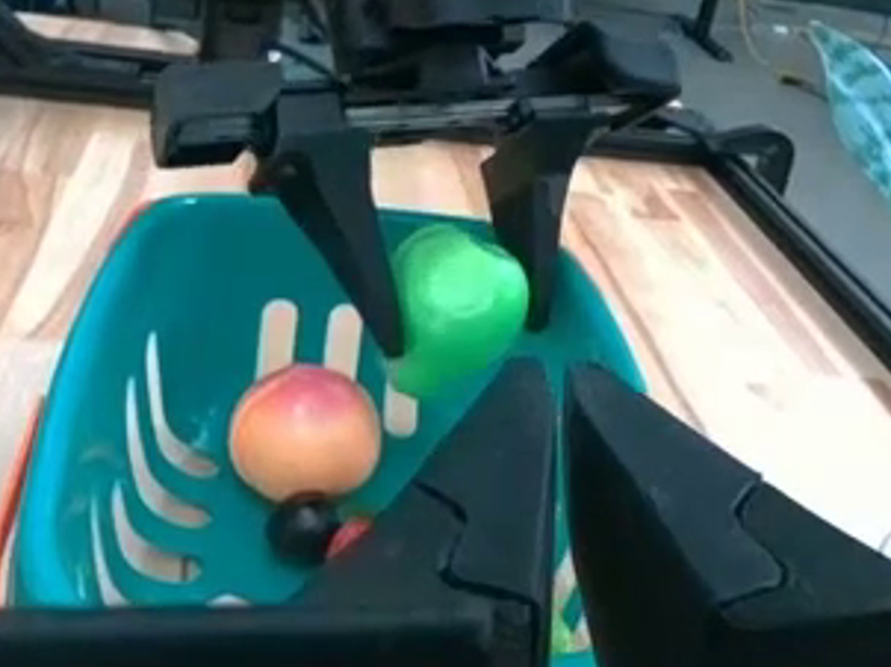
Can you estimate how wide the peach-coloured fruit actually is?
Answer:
It measures about 6.2 cm.
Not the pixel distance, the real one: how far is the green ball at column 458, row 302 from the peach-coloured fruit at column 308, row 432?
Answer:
Around 11.2 cm, point to point.
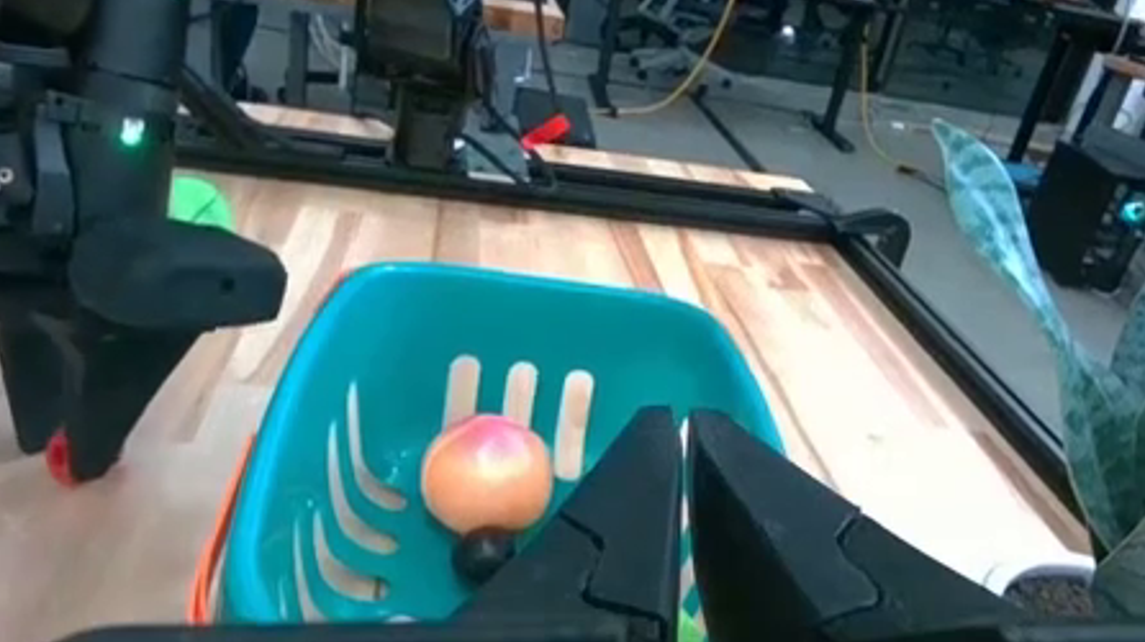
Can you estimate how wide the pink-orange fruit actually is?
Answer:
It measures about 6.0 cm.
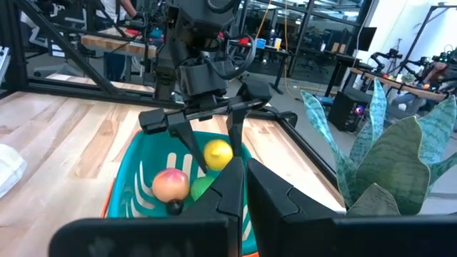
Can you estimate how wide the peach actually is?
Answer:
It measures about 6.5 cm.
